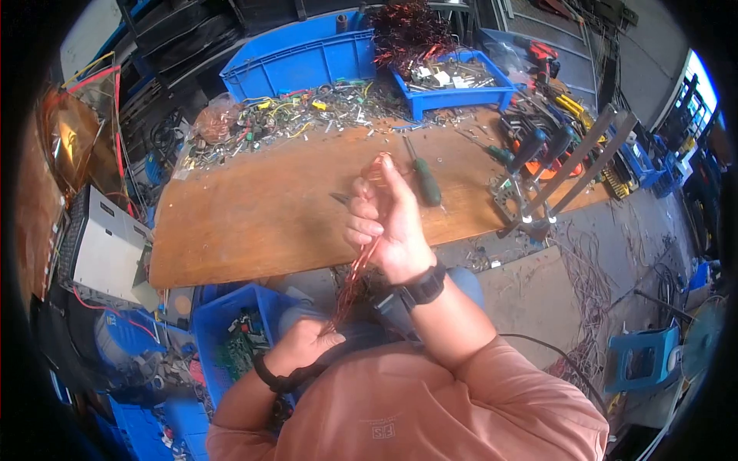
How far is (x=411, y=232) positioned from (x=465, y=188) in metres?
0.267

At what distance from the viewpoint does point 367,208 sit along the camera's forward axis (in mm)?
248

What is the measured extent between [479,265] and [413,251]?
97.1 centimetres

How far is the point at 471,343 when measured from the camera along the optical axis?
27.1 centimetres

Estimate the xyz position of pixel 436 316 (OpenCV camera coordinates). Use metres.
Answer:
(0.075, 0.112, 0.270)

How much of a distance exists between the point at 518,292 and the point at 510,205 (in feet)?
2.607

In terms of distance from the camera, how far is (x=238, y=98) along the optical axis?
576 millimetres

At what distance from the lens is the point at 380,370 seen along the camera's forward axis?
0.292 meters

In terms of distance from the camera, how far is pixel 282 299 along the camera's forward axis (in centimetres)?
86.8

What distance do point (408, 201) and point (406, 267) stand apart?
73mm

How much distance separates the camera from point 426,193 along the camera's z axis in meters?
0.452

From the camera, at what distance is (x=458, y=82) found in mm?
477

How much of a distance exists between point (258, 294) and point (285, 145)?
508 millimetres

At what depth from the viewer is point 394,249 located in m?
0.256

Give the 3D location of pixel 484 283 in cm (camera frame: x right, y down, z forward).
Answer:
(51.5, 27.7, 102.2)

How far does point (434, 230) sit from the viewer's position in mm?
430

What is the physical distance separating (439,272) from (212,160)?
69.4 centimetres

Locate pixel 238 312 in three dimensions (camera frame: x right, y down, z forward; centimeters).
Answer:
(-62.8, 39.9, 89.7)

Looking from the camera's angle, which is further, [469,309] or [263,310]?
[263,310]

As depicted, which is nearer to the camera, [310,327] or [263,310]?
[310,327]
